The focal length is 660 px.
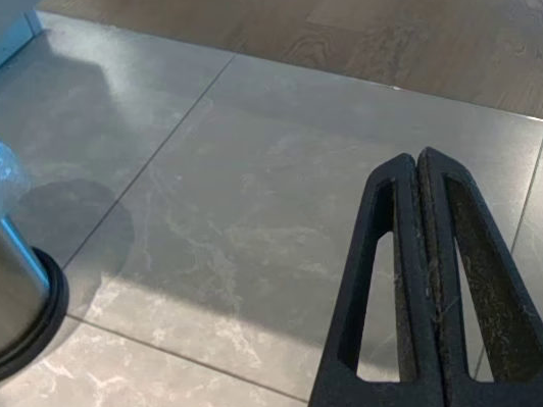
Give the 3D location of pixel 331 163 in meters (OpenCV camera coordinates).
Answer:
(0.099, -0.063, 1.061)

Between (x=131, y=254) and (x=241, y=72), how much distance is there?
431 mm

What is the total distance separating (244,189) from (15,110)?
480 mm

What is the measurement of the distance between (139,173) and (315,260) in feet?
1.129

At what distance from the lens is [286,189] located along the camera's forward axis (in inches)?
40.81

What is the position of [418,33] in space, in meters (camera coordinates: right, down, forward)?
(0.293, -0.337, 1.264)

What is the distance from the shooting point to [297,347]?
85.5cm

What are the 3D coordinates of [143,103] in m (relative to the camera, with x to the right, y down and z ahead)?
(-0.225, -0.179, 1.215)

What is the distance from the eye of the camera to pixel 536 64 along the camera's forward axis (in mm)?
1162

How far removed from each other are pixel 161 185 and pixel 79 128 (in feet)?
0.720

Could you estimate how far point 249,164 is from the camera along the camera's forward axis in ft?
3.554

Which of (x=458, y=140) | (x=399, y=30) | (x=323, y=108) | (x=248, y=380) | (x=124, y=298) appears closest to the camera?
(x=248, y=380)

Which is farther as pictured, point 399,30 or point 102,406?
point 399,30

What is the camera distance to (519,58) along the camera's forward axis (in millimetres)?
1180

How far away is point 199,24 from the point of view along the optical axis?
1.356 meters

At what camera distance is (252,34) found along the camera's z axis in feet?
4.317

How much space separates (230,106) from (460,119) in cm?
40.7

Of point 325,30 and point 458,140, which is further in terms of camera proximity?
point 325,30

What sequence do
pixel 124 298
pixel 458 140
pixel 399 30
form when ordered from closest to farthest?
pixel 124 298, pixel 458 140, pixel 399 30

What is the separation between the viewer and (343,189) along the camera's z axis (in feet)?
3.342

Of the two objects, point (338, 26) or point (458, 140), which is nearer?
point (458, 140)

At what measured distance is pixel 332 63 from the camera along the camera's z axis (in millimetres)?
1231

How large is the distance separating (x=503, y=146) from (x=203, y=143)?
503 mm
